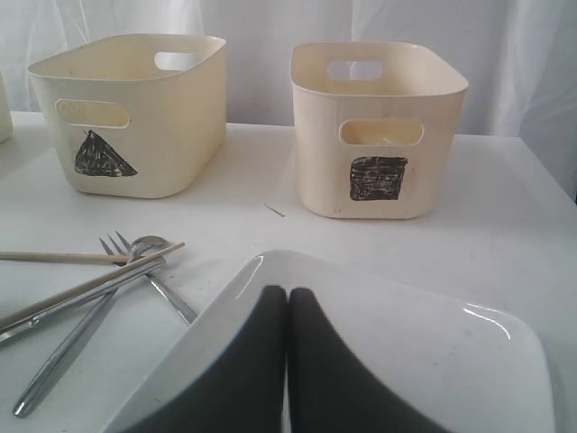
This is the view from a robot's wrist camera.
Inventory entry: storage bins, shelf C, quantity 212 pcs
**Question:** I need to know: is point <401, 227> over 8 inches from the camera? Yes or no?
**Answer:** yes

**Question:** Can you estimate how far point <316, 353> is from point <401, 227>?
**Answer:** around 16.6 inches

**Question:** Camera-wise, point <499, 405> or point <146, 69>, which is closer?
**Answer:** point <499, 405>

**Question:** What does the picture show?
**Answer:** A white table holds cream bins with dark patches on them, a white tray, and some utensils and sticks, with a dark gripper in the foreground.

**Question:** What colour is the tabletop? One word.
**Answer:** White

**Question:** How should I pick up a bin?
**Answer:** Grip it by the cut-out handles or the rim and keep it level as you lift.

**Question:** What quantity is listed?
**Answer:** 212 pcs

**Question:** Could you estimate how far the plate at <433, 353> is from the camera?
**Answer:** around 13.2 inches

